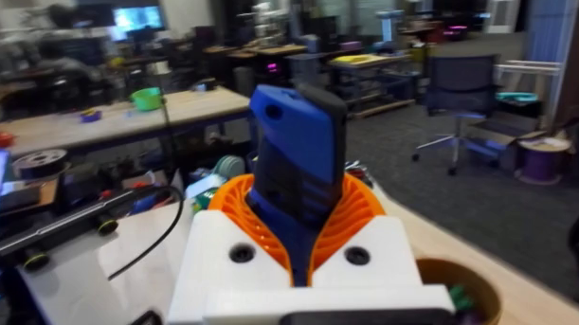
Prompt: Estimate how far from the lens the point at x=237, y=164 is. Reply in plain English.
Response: 1.27 metres or so.

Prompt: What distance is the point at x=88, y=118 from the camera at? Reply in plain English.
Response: Maybe 2.31 metres.

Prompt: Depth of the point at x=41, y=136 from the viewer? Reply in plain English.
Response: Approximately 2.07 metres.

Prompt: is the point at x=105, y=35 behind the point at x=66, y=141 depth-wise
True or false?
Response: True.

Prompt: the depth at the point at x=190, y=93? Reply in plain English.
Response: The depth is 2.92 metres.

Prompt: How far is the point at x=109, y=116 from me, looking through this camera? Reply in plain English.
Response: Maybe 2.42 metres.

